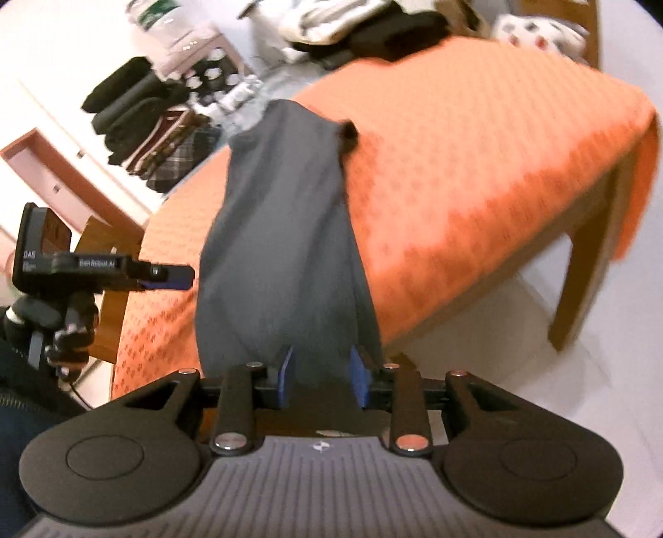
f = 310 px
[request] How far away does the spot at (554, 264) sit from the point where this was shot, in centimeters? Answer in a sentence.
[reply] The spot at (554, 264) sits 81.2 cm from the camera.
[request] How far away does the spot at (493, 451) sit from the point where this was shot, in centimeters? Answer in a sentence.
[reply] The spot at (493, 451) sits 4.8 cm from the camera.
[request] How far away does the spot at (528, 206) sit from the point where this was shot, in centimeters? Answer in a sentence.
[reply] The spot at (528, 206) sits 20.7 cm from the camera.
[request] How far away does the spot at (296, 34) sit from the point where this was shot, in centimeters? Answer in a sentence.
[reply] The spot at (296, 34) sits 55.7 cm from the camera.
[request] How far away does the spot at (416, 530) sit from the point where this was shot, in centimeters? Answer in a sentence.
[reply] The spot at (416, 530) sits 3.3 cm from the camera.
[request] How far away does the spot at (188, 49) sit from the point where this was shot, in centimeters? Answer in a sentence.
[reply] The spot at (188, 49) sits 80.0 cm from the camera.
